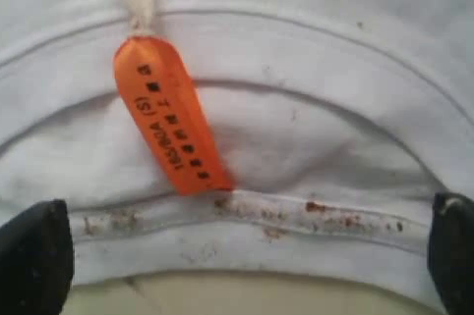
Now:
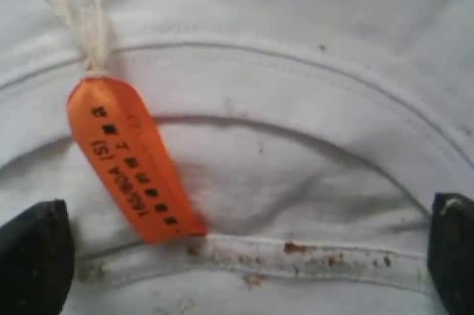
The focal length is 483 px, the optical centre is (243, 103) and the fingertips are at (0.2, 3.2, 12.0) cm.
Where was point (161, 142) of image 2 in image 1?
[199, 104]
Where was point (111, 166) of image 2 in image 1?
[152, 121]
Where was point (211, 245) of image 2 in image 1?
[237, 199]
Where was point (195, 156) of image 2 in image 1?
[230, 118]
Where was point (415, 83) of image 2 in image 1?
[445, 66]
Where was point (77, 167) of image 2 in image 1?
[119, 121]
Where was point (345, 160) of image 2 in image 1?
[372, 133]
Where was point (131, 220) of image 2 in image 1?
[166, 172]
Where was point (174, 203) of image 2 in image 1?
[207, 160]
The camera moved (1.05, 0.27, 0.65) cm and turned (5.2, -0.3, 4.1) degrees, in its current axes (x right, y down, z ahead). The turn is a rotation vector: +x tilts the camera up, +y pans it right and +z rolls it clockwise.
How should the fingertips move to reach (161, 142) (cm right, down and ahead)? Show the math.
Match in image 1: (199, 104)
Lens distortion: small
Without the rotation = (199, 104) rotated by (-5.2, 0.3, -4.1) degrees = (203, 151)
Disparity in x = 203 - 161 = 42 px
Pixels from centre = 203 - 243 = -40 px
Depth = (focal length * move right - pixels from centre * move ahead) / disparity = (483 * 1.05 - (-40) * 0.65) / 42 = (507.15 - (-26)) / 42 = 533.15 / 42 = 12.7 cm
Right of the camera = (x - centre x) * depth / focal length = (161 - 243) * 12.7 / 483 = -2.2 cm
Down from the camera = (y - centre y) * depth / focal length = (142 - 103) * 12.7 / 483 = 1.0 cm
From the fingertips = (right, down, depth) - fingertips = (-2.2, 1.0, 12.7) - (0.2, 3.2, 12.0) = (-2.4, -2.2, 0.7) cm
Between the fingers? maybe
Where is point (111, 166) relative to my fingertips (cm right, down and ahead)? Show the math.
Match in image 1: (152, 121)
Lens distortion: small
Without the rotation = (152, 121) rotated by (-5.2, 0.3, -4.1) degrees = (157, 172)
Disparity in x = 157 - 111 = 46 px
Pixels from centre = 157 - 243 = -86 px
Depth = (focal length * move right - pixels from centre * move ahead) / disparity = (483 * 1.05 - (-86) * 0.65) / 46 = (507.15 - (-55.9)) / 46 = 563.05 / 46 = 12.2 cm
Right of the camera = (x - centre x) * depth / focal length = (111 - 243) * 12.2 / 483 = -3.3 cm
Down from the camera = (y - centre y) * depth / focal length = (166 - 103) * 12.2 / 483 = 1.6 cm
From the fingertips = (right, down, depth) - fingertips = (-3.3, 1.6, 12.2) - (0.2, 3.2, 12.0) = (-3.5, -1.6, 0.2) cm
Between the fingers? maybe
